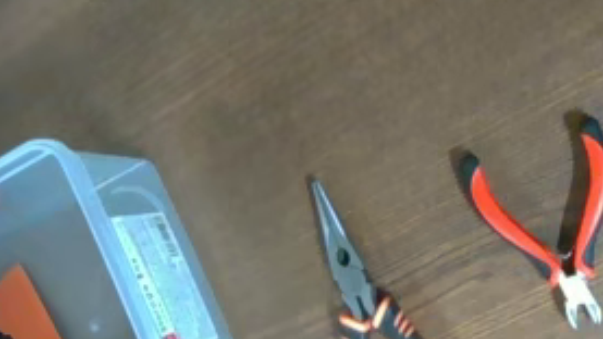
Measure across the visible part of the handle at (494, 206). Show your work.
Real size ~ 8.2 cm
Edge pixels: (460, 164), (556, 284)
Apparent size = sqrt((556 - 460)**2 + (284 - 164)**2) = 154 px
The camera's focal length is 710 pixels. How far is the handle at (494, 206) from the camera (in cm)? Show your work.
Depth = focal length * real size / apparent size = 710 * 8.2 / 154 = 37.8 cm
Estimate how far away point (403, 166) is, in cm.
40.5
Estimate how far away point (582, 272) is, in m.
0.369
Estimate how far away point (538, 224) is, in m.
0.384
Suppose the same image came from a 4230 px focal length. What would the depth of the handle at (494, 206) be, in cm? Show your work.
Depth = focal length * real size / apparent size = 4230 * 8.2 / 154 = 225.2 cm
